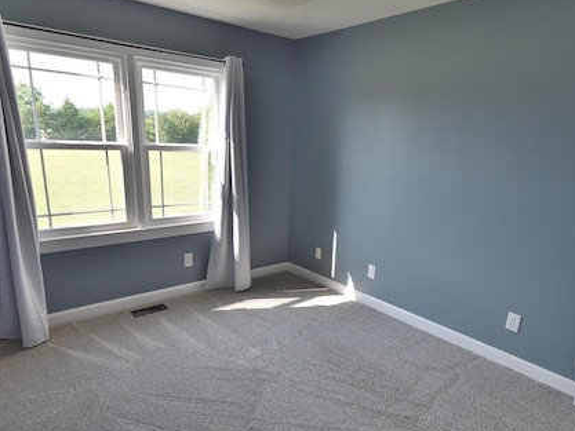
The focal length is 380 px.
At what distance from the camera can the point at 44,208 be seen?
9.25ft

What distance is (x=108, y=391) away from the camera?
218cm

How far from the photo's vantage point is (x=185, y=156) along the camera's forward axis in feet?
11.3

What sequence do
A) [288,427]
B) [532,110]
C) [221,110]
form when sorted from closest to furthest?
[288,427], [532,110], [221,110]

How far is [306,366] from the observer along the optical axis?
2.49 metres

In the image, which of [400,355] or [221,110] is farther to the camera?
[221,110]

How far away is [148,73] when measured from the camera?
313cm

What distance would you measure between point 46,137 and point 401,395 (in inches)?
115

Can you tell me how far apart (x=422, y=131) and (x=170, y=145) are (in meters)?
2.05

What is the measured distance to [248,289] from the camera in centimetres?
376

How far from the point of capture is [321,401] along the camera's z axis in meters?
2.14

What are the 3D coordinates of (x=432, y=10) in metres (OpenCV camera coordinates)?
(1.03, -1.45, 2.82)

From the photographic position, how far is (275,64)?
3845 millimetres

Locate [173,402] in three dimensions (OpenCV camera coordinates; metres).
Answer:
(-0.64, 1.06, 2.10)

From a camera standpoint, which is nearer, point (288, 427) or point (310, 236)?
point (288, 427)

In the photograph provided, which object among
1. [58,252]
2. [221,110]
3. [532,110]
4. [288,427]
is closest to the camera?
[288,427]

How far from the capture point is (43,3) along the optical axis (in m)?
2.64

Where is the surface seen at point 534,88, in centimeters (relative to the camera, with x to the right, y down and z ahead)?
(148, -75, 233)

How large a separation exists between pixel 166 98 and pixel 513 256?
9.47 ft

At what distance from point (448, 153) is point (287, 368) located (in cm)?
190

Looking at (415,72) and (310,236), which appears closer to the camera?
(415,72)

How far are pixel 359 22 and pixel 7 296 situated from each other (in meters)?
3.35

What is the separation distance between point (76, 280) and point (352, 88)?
2.77 metres
